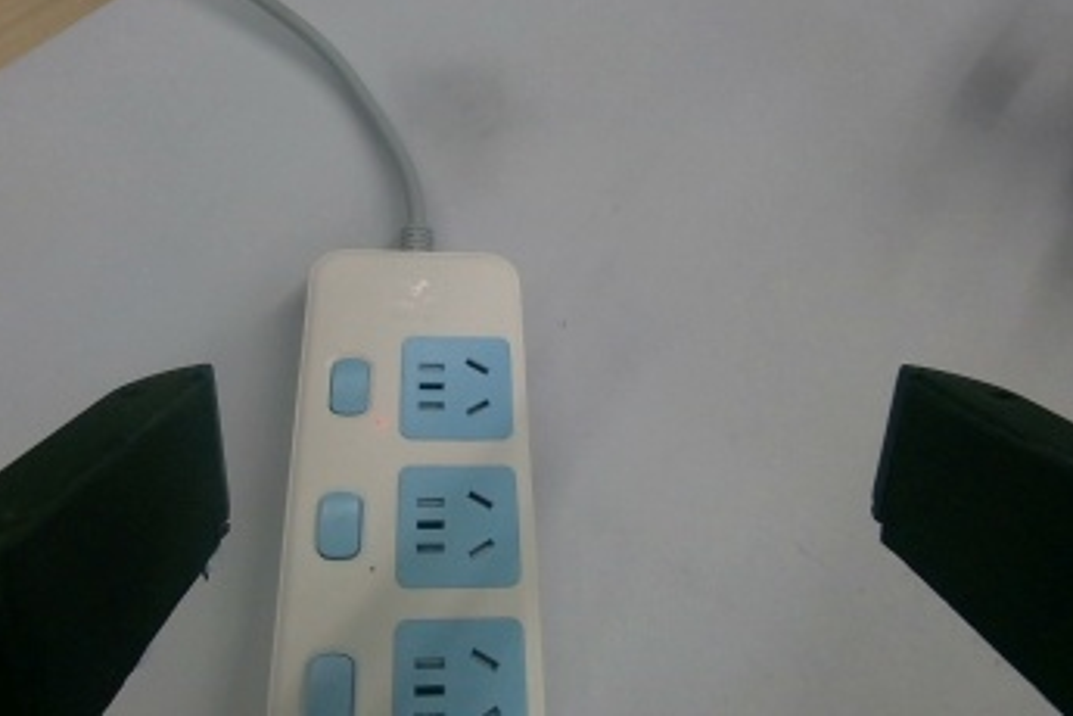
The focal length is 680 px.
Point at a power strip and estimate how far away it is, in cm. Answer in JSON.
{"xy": [408, 586], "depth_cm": 18.4}
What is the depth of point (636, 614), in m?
0.214
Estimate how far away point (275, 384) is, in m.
0.236
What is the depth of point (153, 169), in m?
0.269
